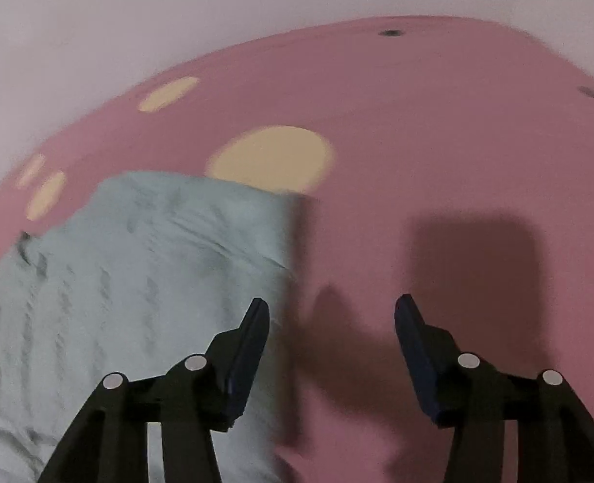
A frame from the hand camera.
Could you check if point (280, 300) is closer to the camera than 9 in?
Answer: Yep
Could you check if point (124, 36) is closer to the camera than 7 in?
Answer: Nope
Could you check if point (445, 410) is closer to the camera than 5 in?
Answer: Yep
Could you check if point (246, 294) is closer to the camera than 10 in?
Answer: Yep
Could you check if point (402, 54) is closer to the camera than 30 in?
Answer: Yep
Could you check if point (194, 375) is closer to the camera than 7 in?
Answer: Yep
